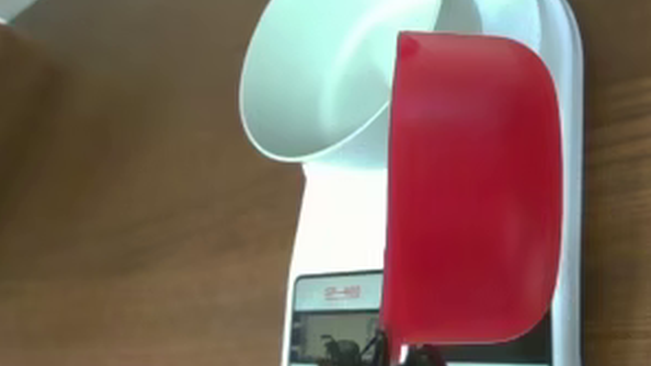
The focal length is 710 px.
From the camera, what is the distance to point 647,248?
0.259m

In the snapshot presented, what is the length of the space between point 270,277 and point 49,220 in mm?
340

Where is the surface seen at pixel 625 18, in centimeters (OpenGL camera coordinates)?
(13.3, 7.2, -29.9)

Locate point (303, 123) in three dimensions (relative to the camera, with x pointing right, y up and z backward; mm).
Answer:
(-10, 29, -343)

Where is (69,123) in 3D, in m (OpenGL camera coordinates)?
(-0.252, 0.060, -0.731)

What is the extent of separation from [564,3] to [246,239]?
0.238 m

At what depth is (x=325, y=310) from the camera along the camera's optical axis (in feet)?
1.130

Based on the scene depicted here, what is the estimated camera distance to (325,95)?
36.0 cm

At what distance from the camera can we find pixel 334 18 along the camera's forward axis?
14.01 inches

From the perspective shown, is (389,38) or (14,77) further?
(14,77)

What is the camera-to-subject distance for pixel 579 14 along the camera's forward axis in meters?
0.318

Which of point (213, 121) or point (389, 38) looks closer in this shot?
point (389, 38)

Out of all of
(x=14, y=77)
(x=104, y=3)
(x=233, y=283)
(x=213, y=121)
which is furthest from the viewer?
(x=14, y=77)

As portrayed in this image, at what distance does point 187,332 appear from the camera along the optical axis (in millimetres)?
456

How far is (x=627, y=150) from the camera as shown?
0.278 meters

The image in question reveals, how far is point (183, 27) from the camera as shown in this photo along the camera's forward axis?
626 millimetres

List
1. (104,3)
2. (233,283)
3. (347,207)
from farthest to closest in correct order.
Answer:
1. (104,3)
2. (233,283)
3. (347,207)

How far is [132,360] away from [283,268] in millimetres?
147

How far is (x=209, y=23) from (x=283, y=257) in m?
0.259

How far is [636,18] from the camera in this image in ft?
0.964

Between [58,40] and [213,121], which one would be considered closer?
[213,121]

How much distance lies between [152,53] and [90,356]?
10.53 inches

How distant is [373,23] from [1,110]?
2.275 feet
